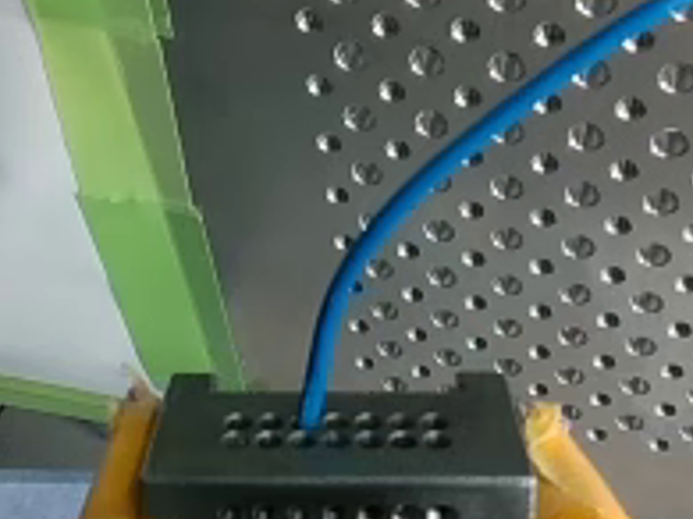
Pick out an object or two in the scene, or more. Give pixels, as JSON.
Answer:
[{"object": "blue cable", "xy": [485, 126]}, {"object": "dark holed block", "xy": [335, 456]}]

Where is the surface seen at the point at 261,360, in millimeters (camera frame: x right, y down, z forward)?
(-32, 37, 393)

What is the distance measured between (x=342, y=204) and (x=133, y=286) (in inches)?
3.89

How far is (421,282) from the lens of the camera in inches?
13.25

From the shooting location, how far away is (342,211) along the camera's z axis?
0.322 m

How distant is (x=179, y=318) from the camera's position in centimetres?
38.6

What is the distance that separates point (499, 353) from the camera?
0.352 m

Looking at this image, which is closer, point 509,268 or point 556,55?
point 556,55

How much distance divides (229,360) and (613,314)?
14.4 centimetres

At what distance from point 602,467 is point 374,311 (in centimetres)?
10.3

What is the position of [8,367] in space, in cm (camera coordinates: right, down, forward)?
(-14.5, 4.7, 45.6)

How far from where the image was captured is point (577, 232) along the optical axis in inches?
11.90

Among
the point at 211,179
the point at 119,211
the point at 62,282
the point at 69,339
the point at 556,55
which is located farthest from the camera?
the point at 69,339

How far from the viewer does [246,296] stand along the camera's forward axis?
367 mm

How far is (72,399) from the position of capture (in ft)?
1.511

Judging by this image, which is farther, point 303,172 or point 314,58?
point 303,172

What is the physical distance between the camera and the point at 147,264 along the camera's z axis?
0.367 meters

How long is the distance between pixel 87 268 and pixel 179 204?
0.061m
